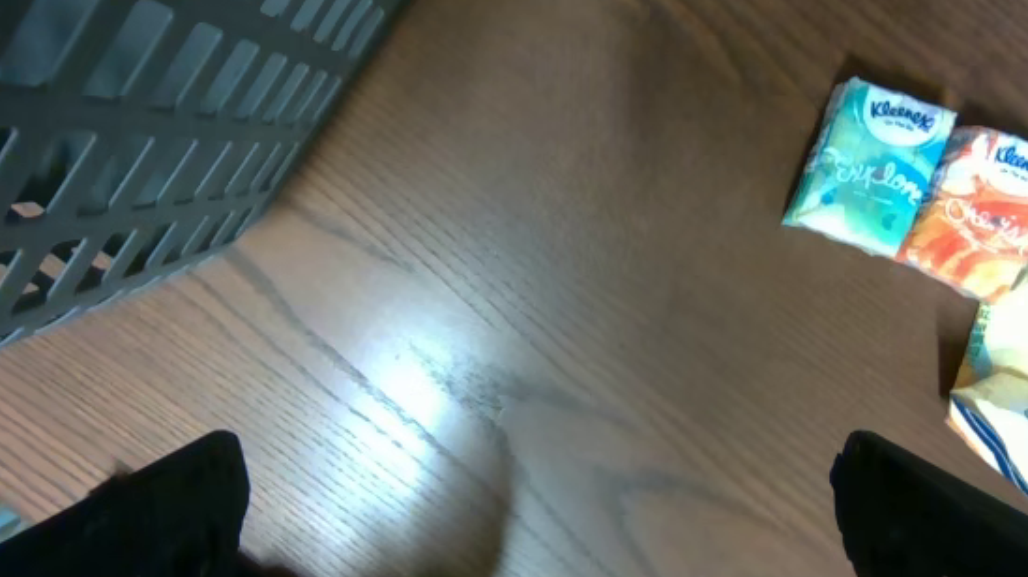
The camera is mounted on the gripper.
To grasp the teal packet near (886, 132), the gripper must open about 0.054 m.
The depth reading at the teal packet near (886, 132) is 0.281 m.
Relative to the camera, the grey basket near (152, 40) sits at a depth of 0.152 m.
